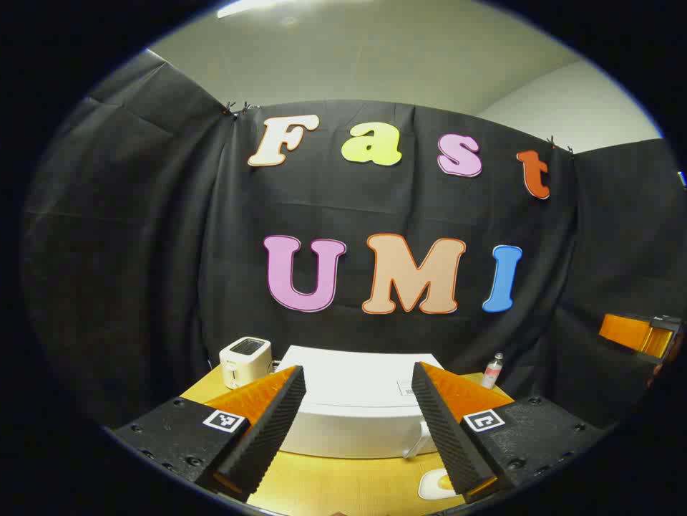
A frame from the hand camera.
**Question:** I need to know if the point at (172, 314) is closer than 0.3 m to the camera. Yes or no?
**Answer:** No

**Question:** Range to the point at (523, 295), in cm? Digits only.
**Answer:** 68.6

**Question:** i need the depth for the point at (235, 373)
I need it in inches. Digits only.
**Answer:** 21.8

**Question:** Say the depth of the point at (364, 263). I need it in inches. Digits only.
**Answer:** 30.3

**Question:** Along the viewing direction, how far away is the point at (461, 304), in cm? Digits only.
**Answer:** 72.8

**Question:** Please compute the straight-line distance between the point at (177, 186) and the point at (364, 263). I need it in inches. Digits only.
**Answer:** 32.1

